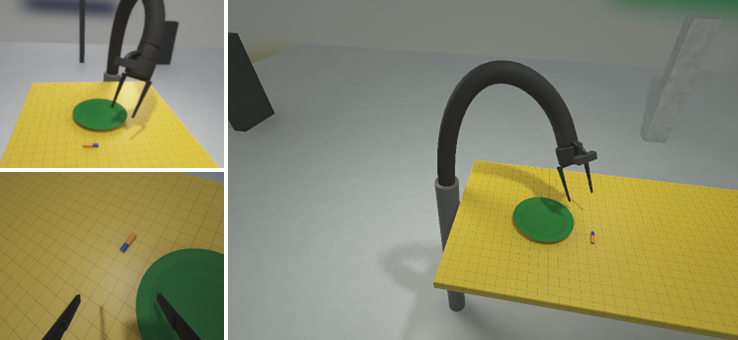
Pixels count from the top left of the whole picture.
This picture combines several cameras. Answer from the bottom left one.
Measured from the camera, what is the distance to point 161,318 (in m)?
0.183

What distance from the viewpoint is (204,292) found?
18.8 cm

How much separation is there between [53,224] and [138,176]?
24.5cm

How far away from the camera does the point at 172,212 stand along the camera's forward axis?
0.250 meters

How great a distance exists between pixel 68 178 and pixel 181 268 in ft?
1.206

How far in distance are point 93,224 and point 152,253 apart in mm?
142

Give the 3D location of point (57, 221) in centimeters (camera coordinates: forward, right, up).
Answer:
(28.8, -12.9, 8.2)

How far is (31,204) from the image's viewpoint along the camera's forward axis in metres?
0.323

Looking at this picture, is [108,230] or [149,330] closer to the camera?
[149,330]

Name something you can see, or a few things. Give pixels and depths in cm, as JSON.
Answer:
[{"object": "battery", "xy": [127, 242], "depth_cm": 23.0}, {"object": "plate", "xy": [196, 298], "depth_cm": 18.7}]

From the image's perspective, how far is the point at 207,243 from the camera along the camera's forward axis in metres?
0.216

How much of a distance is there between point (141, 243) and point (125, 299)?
10.9 cm

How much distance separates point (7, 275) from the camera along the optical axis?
257 mm

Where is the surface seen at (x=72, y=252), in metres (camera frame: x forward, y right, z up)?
(0.253, -0.082, 0.008)

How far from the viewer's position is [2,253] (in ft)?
0.918

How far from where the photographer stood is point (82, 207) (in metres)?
0.293
